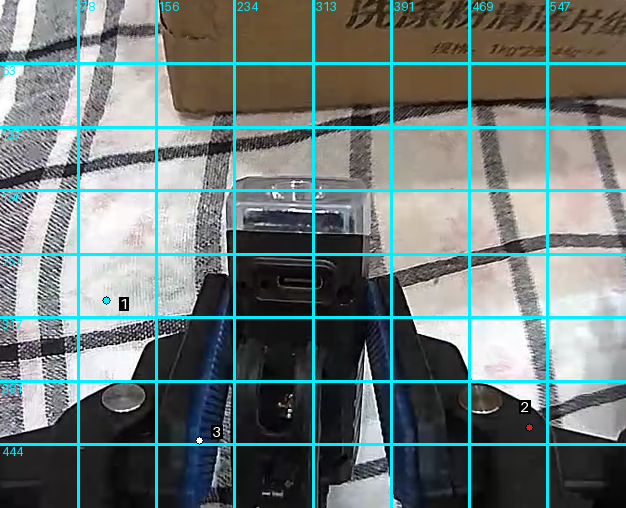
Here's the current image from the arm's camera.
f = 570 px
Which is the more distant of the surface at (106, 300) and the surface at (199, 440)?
the surface at (106, 300)

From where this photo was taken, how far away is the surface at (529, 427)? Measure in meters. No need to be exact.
0.07 m

